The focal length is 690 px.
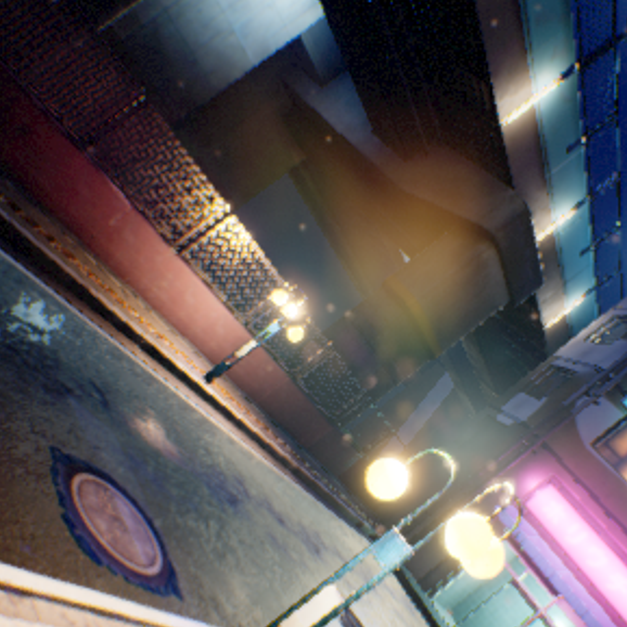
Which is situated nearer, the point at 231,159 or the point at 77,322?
the point at 77,322

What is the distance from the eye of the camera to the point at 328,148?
26.4 meters

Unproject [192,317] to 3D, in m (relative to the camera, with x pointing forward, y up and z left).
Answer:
(14.11, -0.18, 2.28)

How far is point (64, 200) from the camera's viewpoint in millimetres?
11501

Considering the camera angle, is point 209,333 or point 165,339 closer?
point 165,339

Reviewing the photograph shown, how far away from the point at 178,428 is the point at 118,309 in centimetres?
221

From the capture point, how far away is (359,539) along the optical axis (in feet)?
57.2

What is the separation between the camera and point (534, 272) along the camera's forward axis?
21.8 m

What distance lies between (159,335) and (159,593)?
709 cm

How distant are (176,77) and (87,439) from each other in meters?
18.7

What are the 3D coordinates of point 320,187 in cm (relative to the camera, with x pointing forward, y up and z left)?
(4345, 733, -69)

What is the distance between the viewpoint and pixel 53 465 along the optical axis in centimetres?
569

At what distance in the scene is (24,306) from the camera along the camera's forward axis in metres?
8.00

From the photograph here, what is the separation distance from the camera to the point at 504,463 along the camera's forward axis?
20966 mm

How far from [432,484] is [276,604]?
1580cm

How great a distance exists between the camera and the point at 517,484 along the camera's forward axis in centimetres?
2042

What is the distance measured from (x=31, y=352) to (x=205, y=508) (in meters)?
2.60

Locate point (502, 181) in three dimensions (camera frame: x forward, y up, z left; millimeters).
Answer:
(21184, 3938, -5853)

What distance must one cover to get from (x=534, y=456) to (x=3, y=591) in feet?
62.6

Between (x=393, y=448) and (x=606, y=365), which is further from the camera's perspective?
(x=393, y=448)

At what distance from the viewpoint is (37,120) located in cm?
1064

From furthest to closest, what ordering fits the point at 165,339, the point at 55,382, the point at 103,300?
1. the point at 165,339
2. the point at 103,300
3. the point at 55,382

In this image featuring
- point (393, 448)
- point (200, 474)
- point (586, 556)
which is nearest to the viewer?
point (200, 474)
